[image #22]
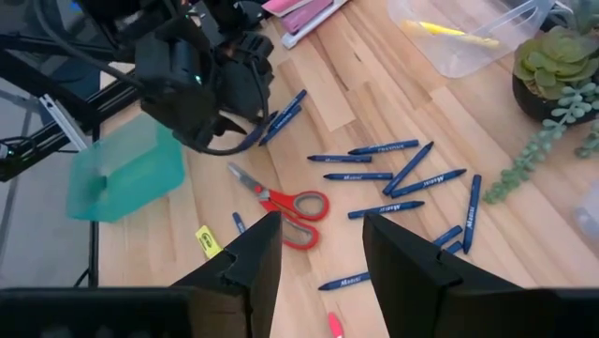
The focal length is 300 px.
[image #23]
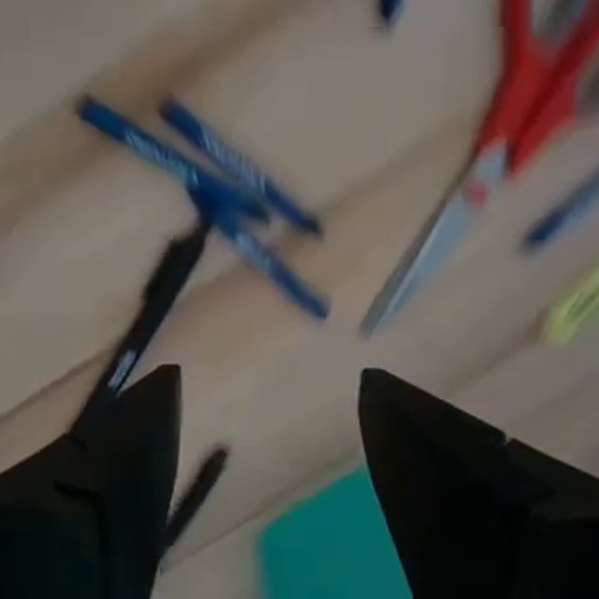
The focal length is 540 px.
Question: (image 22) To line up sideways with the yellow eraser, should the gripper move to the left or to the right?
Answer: Left.

